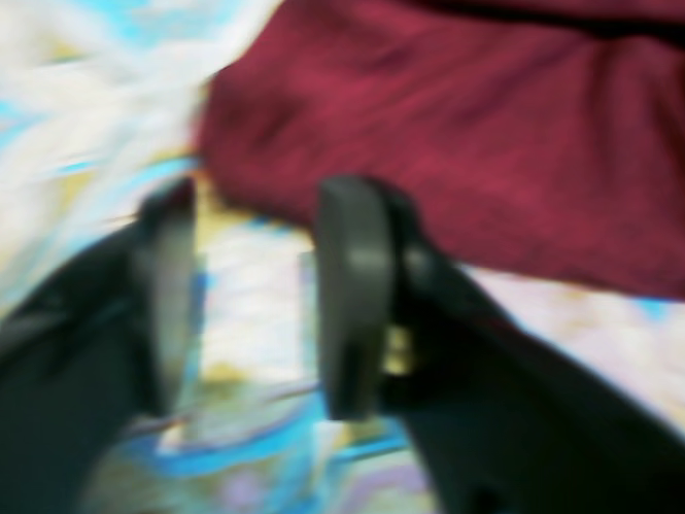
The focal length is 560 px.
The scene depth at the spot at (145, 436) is 14.3 cm.
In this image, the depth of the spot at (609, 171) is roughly 17.9 cm.
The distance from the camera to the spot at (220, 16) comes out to 17.5 cm.
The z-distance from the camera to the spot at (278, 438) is 14.9 cm.
